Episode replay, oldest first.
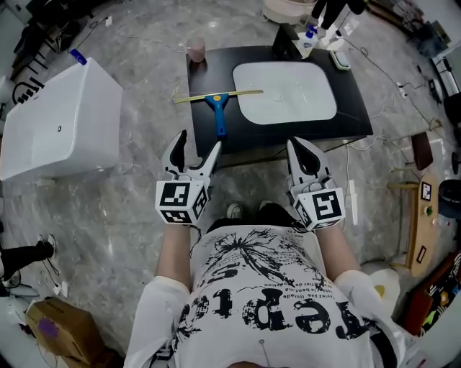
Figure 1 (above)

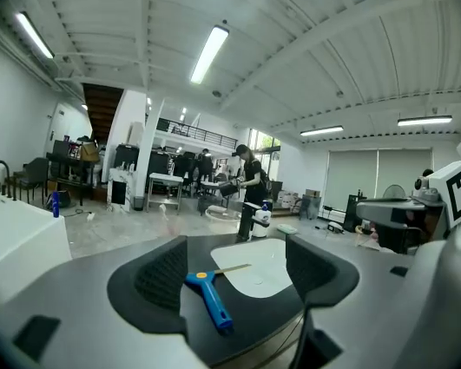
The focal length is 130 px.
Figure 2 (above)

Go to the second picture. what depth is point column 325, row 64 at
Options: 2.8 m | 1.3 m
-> 1.3 m
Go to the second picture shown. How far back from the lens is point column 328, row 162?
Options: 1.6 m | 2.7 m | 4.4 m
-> 4.4 m
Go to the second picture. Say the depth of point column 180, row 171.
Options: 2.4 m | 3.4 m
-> 3.4 m
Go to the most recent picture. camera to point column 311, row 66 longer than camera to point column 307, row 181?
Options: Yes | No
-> No
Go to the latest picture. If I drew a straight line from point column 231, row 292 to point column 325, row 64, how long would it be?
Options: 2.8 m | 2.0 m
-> 2.8 m
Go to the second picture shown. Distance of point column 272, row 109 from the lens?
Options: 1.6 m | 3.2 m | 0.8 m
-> 3.2 m
